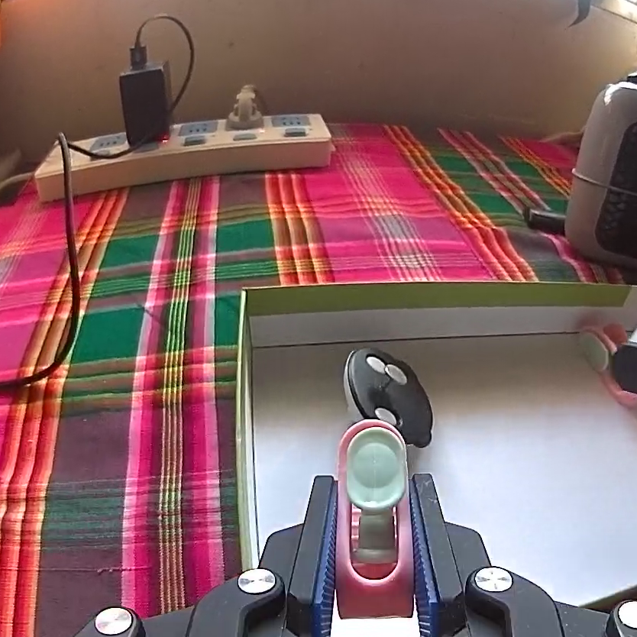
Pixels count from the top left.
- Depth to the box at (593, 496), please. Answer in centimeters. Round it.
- 18 cm
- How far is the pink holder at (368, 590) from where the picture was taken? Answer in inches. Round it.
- 4 in
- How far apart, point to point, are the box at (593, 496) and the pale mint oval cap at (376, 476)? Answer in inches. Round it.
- 5 in
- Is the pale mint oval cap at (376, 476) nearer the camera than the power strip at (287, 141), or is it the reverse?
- the pale mint oval cap
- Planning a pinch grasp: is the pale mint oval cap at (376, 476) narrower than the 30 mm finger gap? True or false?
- true
